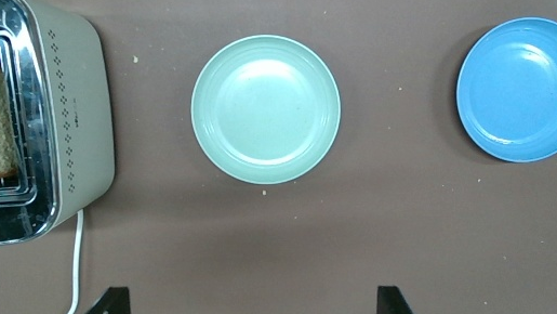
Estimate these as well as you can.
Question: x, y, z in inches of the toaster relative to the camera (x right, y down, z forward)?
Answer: -9.0, -3.3, 15.8

